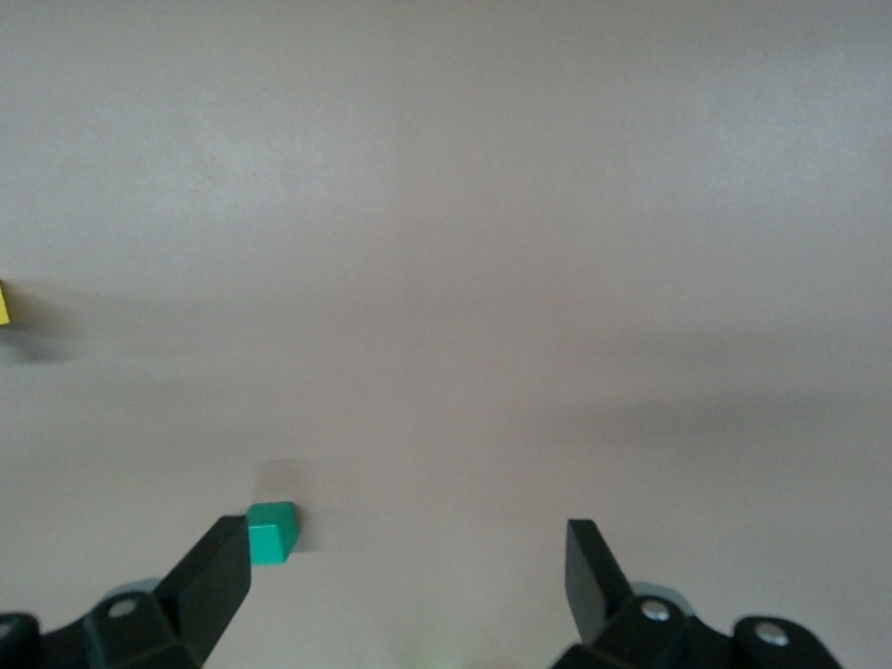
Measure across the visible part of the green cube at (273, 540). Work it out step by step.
Real size ≈ 6.6 cm
Endpoints: (271, 504), (276, 565)
Apparent size = sqrt((276 - 271)^2 + (565 - 504)^2) = 61 px
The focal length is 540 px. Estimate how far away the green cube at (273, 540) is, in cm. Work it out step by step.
Depth = focal length * real size / apparent size = 540 * 6.6 / 61 = 58.4 cm
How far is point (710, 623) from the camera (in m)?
0.635
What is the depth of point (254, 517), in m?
0.591
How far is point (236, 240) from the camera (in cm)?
55.9
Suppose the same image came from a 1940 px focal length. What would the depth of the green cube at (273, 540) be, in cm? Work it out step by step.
Depth = focal length * real size / apparent size = 1940 * 6.6 / 61 = 209.9 cm
